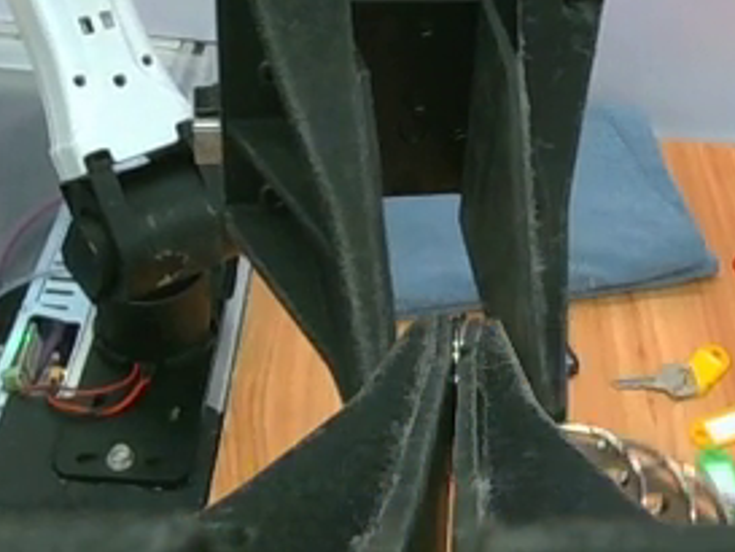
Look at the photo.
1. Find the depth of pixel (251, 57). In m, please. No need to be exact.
Looking through the camera, pixel (251, 57) is about 0.21 m away.
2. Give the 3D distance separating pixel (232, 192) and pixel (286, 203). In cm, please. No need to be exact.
Between pixel (232, 192) and pixel (286, 203), the distance is 2 cm.
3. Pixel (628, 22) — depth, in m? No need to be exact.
From the viewpoint of this photo, pixel (628, 22) is 0.80 m away.
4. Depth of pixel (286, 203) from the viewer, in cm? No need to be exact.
The z-distance from the camera to pixel (286, 203) is 22 cm.
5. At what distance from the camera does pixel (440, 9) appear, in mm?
The distance between the lens and pixel (440, 9) is 202 mm.
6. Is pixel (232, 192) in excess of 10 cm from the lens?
Yes
